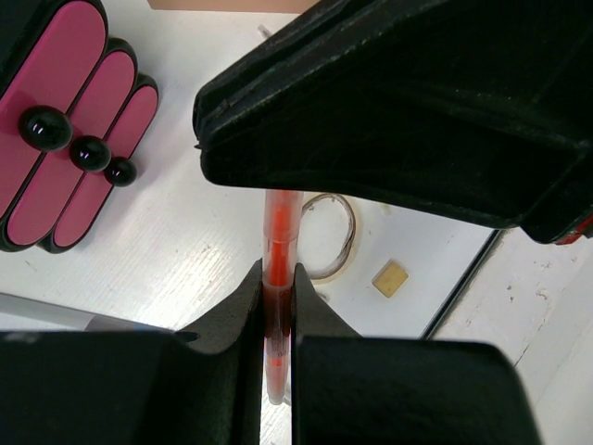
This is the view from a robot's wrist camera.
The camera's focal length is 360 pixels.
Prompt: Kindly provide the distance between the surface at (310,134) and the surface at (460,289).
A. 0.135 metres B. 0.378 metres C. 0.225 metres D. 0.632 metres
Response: B.

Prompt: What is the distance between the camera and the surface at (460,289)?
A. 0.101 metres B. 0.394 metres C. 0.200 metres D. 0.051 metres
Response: B.

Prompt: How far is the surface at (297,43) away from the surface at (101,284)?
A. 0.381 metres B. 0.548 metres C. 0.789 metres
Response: A.

